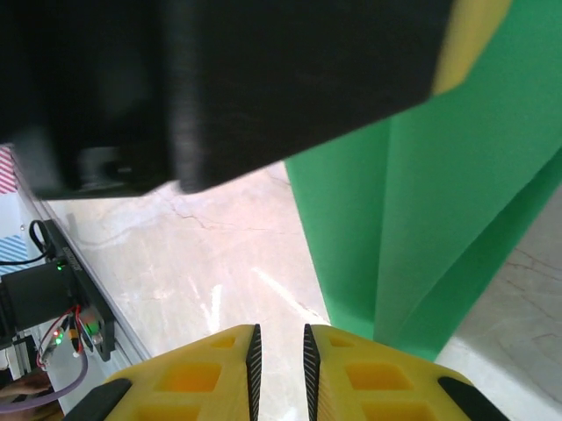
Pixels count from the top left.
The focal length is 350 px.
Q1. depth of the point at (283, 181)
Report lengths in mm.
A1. 130

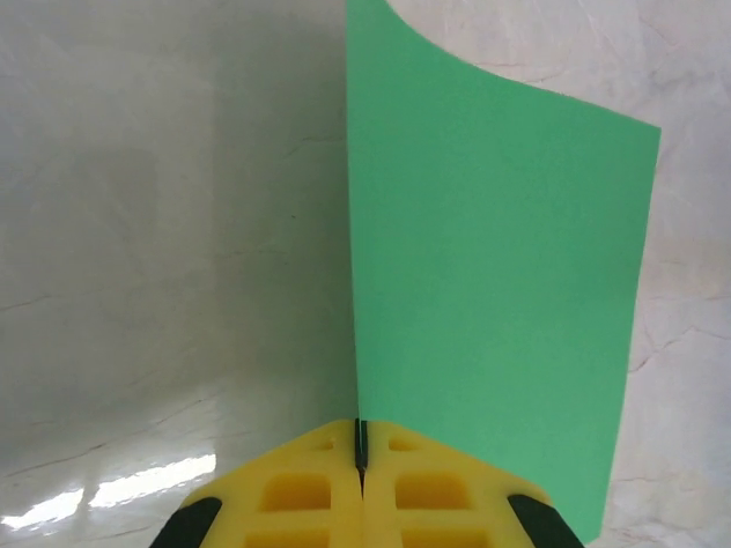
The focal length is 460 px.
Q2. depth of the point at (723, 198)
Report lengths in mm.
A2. 232

